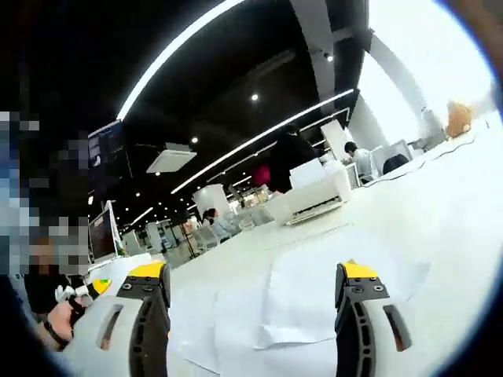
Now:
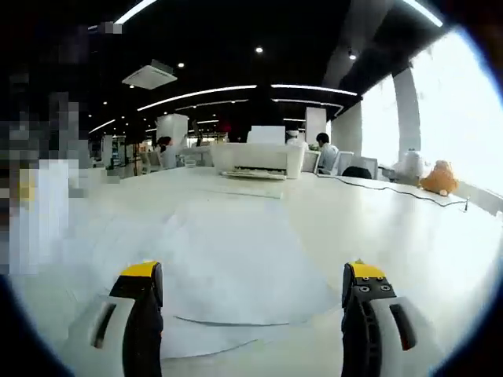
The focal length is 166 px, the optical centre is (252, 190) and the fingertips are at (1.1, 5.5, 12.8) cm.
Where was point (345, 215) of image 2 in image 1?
[406, 208]
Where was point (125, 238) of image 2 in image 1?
[240, 307]
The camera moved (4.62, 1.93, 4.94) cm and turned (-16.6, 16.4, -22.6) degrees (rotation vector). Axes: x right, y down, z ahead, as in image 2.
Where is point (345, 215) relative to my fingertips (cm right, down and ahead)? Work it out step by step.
Same point in image 1: (406, 208)
Lens distortion: too large to triangulate
Depth by eye ≈ 30.3 cm
Right of the camera ≈ 19.4 cm
Down from the camera ≈ 5.1 cm
From the fingertips = (right, down, depth) - fingertips = (19.4, 5.1, 30.3) - (1.1, 5.5, 12.8) = (18.3, -0.4, 17.5) cm
Would closing now pinch that exact spot? no
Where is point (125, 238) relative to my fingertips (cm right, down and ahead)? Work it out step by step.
Same point in image 1: (240, 307)
Lens distortion: too large to triangulate
Depth by eye ≈ 18.3 cm
Right of the camera ≈ -18.6 cm
Down from the camera ≈ 7.0 cm
From the fingertips = (right, down, depth) - fingertips = (-18.6, 7.0, 18.3) - (1.1, 5.5, 12.8) = (-19.7, 1.5, 5.5) cm
Would closing now pinch that exact spot? no
